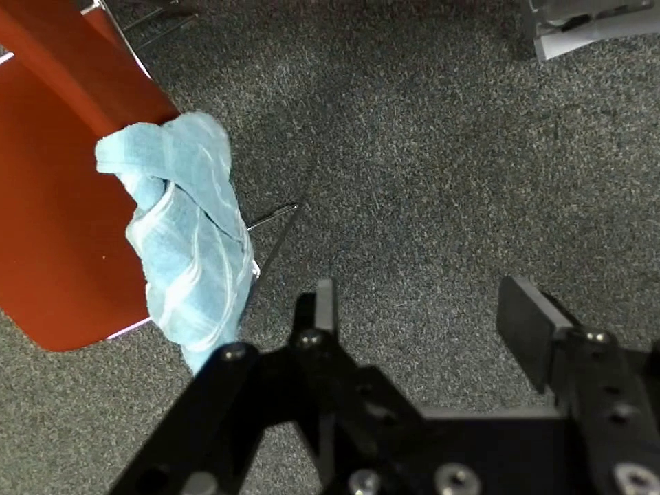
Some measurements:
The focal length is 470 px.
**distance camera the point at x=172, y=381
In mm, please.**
1375 millimeters

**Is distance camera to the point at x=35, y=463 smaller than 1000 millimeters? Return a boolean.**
false

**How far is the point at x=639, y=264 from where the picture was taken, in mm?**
1187 millimeters

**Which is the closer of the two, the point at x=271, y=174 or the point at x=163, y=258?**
the point at x=163, y=258

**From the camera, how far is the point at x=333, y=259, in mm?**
1213 millimeters

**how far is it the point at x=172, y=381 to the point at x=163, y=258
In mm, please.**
1091 millimeters

